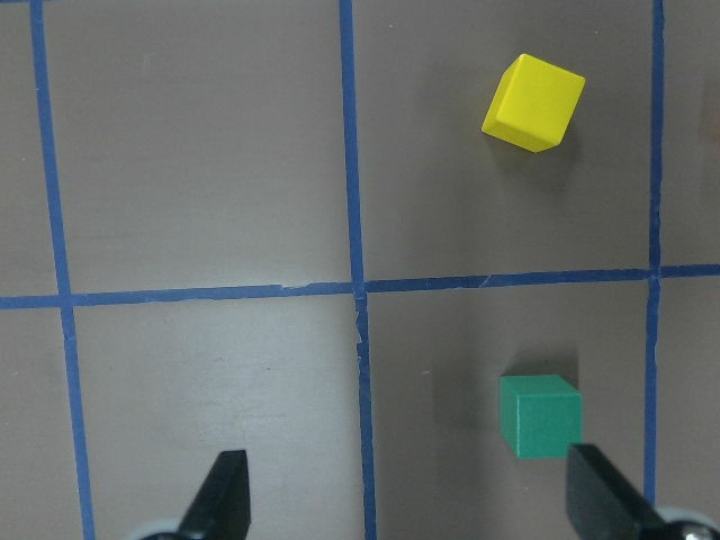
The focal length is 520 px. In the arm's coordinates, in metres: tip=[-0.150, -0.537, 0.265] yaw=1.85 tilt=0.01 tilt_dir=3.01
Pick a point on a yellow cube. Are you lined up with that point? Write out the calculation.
Yellow cube: at (536, 98)
Spot straight below the gripper: (376, 310)
Gap right in the picture ≈ 0.110 m
Gap up in the picture ≈ 0.157 m
Picture right, in the arm's axes = (cos(yaw), sin(yaw)) = (cos(1.85), sin(1.85)) = (-0.276, 0.961)
Picture up, in the arm's axes = (-sin(yaw), cos(yaw)) = (-0.961, -0.276)
Move = gap right × picture right + gap up × picture up = 0.110 × (-0.276, 0.961) + 0.157 × (-0.961, -0.276) = (-0.181, 0.062) m
Target = tip + move = (-0.150, -0.537) + (-0.181, 0.062) = (-0.331, -0.475) m
Length of the move = √((-0.181)² + 0.062²) = 0.191 m
Lined up (within 0.02 m)? 0.191 ≥ 0.02, so no
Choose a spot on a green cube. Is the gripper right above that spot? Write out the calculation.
Green cube: at (541, 407)
Spot straight below the gripper: (376, 310)
Gap right in the picture ≈ 0.120 m
Gap up in the picture ≈ -0.067 m
Picture right, in the arm's axes = (cos(yaw), sin(yaw)) = (cos(1.85), sin(1.85)) = (-0.276, 0.961)
Picture up, in the arm's axes = (-sin(yaw), cos(yaw)) = (-0.961, -0.276)
Move = gap right × picture right + gap up × picture up = 0.120 × (-0.276, 0.961) + (-0.067) × (-0.961, -0.276) = (0.031, 0.134) m
Target = tip + move = (-0.150, -0.537) + (0.031, 0.134) = (-0.119, -0.403) m
Length of the move = √(0.031² + 0.134²) = 0.138 m
Lined up (within 0.02 m)? 0.138 ≥ 0.02, so no
